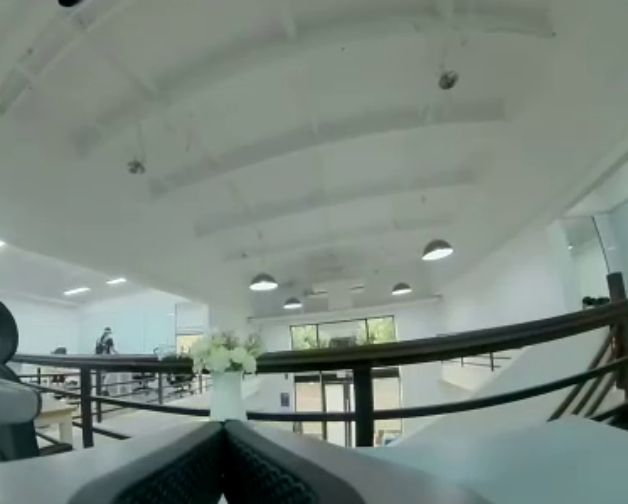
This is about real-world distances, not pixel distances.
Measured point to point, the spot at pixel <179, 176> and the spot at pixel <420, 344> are 3.81 metres apart.
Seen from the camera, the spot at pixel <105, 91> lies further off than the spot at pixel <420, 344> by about 1.04 metres.
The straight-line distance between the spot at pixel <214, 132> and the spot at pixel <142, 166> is 1.16 metres.
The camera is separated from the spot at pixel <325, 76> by 2.71 metres.
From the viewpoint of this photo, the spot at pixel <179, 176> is 3.46 metres away.
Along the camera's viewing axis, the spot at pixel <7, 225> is 1.43 metres out.
